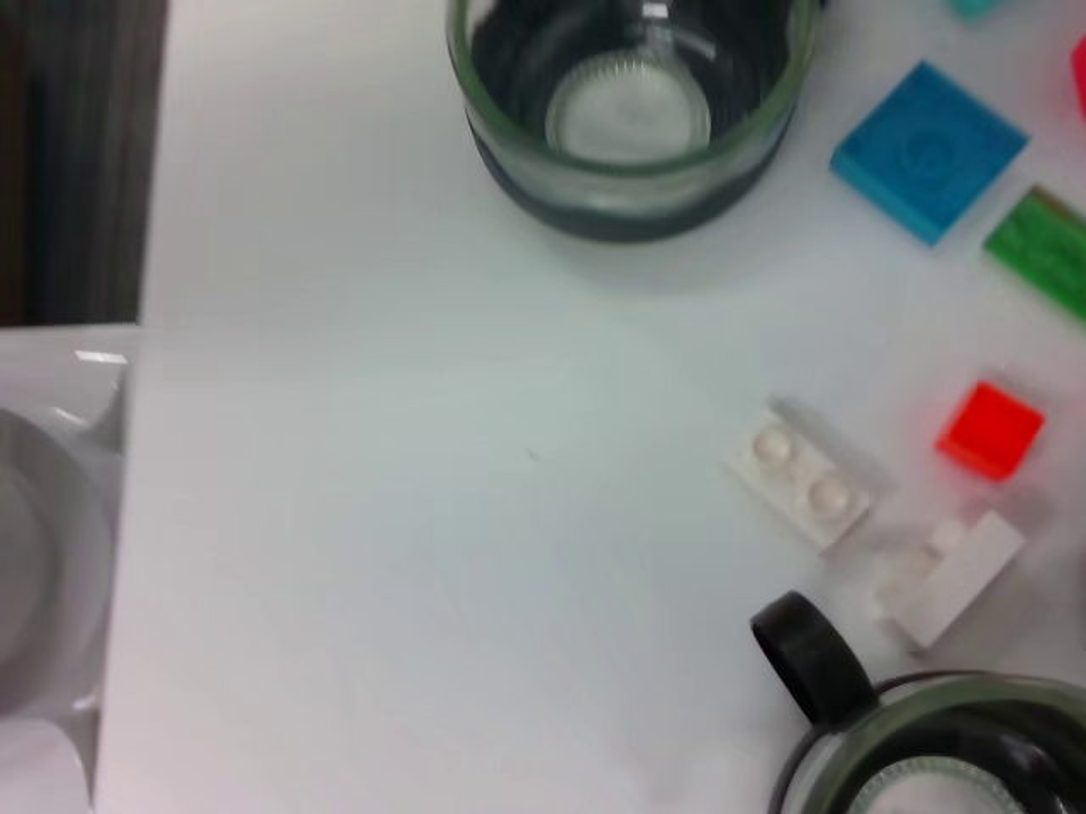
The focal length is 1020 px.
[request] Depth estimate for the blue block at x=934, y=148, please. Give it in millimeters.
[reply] Its depth is about 240 millimeters.
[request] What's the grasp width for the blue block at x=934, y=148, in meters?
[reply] It's about 0.031 meters across.
